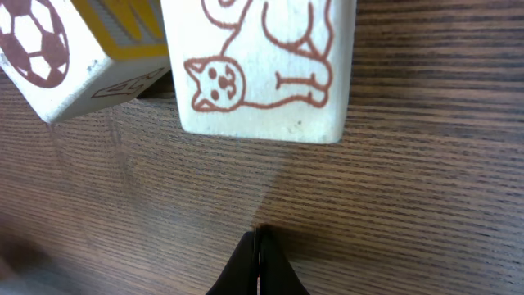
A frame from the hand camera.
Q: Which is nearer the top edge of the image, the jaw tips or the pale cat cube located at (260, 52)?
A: the pale cat cube located at (260, 52)
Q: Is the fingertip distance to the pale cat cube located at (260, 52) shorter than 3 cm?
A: no
